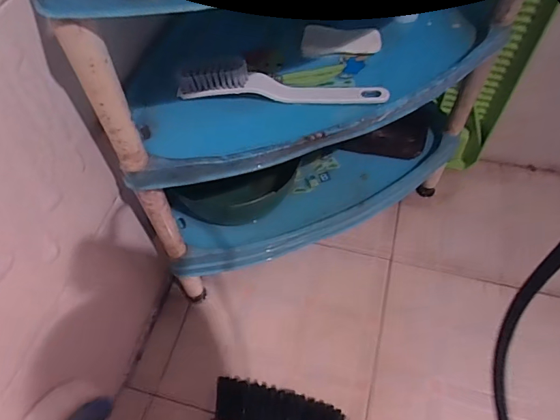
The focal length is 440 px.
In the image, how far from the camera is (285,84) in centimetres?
50.5

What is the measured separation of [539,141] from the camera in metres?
0.884

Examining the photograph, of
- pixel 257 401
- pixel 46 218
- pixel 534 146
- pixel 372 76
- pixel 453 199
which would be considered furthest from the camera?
pixel 534 146

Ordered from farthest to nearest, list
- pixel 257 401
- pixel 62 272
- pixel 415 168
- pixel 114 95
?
1. pixel 415 168
2. pixel 257 401
3. pixel 62 272
4. pixel 114 95

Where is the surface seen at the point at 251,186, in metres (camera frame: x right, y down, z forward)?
(-0.042, -0.035, 0.648)

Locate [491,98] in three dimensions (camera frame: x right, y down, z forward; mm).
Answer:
(346, -182, 718)

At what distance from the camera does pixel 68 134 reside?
1.365ft

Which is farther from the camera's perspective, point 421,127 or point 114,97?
point 421,127

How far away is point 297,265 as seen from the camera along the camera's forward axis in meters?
0.742

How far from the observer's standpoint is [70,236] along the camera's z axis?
46.3 centimetres

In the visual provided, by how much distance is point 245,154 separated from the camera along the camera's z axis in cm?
43.5

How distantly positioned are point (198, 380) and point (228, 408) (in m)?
0.079

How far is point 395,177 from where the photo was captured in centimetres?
66.8

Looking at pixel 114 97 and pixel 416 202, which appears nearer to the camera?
pixel 114 97

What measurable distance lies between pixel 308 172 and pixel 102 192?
0.990 ft

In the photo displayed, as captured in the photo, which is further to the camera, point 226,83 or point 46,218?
point 226,83

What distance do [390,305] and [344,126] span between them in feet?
1.127

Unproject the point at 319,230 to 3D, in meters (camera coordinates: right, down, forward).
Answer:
(0.057, 0.029, 0.632)

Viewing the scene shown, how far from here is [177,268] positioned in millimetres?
596

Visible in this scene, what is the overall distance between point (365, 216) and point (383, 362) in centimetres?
21.2

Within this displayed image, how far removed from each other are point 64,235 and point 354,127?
32.0 centimetres

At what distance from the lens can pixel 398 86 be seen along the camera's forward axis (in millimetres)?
493

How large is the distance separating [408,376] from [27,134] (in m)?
0.548
